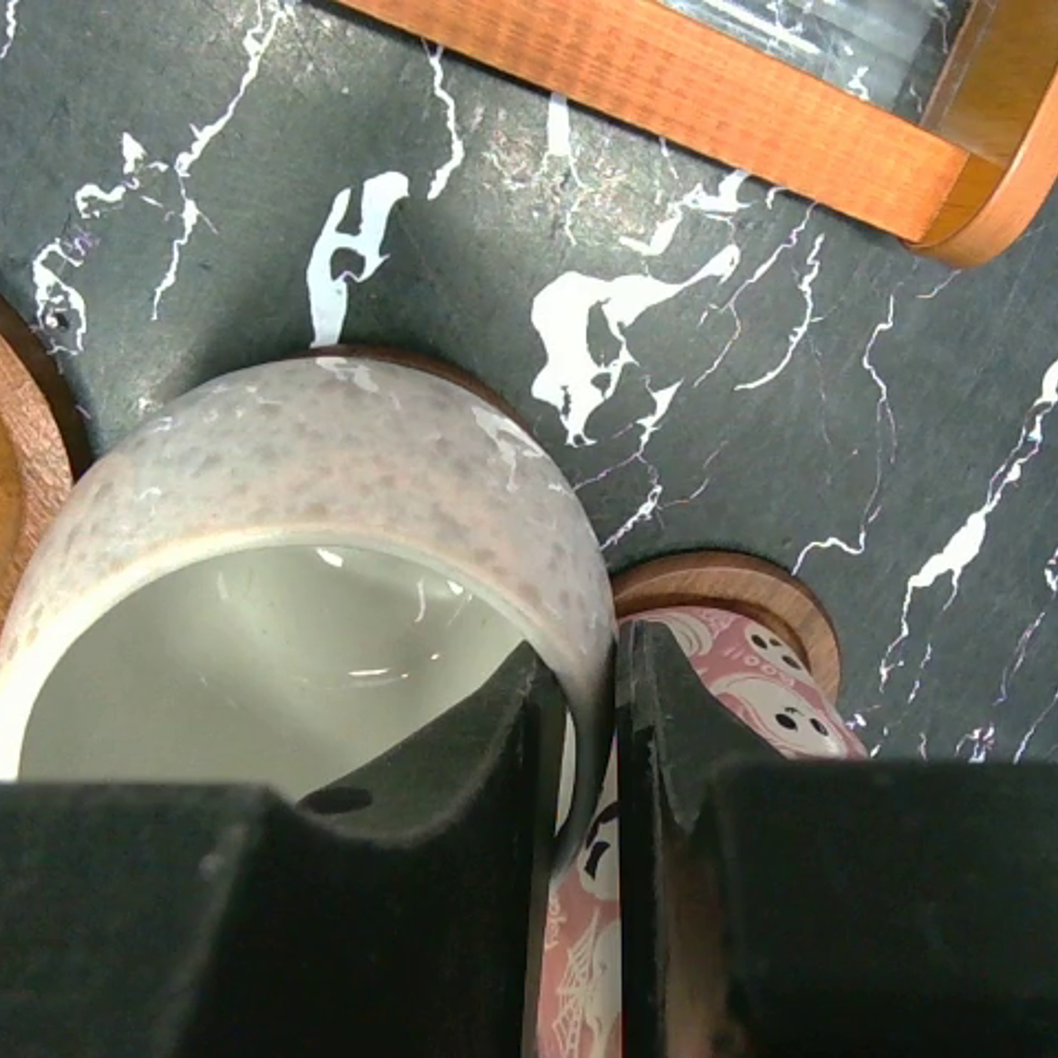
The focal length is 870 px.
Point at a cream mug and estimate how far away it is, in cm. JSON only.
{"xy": [210, 583], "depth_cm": 15.4}
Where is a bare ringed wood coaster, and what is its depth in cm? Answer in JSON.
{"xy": [735, 583], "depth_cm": 22.5}
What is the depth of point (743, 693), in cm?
18.6
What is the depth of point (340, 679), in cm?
17.5
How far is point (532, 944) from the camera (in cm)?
8.4
